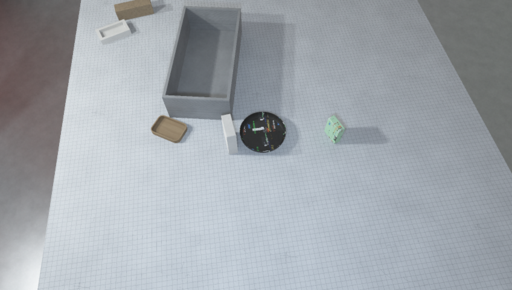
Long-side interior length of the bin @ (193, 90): 266 mm
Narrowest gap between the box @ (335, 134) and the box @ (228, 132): 196 mm
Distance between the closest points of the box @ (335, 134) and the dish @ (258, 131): 86 mm
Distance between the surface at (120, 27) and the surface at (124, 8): 49 mm
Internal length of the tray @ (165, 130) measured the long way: 67 mm
